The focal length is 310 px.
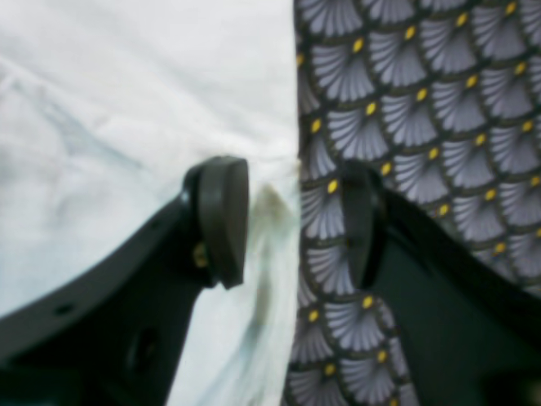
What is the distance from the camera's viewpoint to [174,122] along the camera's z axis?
130 millimetres

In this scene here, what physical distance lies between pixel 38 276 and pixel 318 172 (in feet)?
0.41

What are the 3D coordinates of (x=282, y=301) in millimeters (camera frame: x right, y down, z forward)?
(6, 46, 145)

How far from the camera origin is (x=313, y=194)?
0.459 feet

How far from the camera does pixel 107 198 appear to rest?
5.20 inches

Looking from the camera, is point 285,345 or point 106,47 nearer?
point 106,47

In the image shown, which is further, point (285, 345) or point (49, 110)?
point (285, 345)

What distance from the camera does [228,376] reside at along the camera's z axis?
0.15 meters

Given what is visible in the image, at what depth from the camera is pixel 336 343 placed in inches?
5.90

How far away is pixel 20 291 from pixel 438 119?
0.649 ft

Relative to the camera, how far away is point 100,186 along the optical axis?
131 mm

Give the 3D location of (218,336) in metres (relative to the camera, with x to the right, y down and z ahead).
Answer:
(-0.023, 0.061, 0.144)

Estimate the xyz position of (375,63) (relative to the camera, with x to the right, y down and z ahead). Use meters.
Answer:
(0.047, -0.063, 0.136)

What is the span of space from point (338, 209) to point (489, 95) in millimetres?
94

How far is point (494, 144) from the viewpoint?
14.6cm

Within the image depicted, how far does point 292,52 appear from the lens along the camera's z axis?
0.13 meters

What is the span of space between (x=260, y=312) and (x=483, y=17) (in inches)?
6.89

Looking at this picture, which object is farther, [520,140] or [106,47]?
[520,140]

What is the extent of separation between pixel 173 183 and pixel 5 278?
0.08 m

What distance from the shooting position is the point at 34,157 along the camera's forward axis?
12.7 centimetres

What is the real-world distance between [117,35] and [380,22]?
110 millimetres
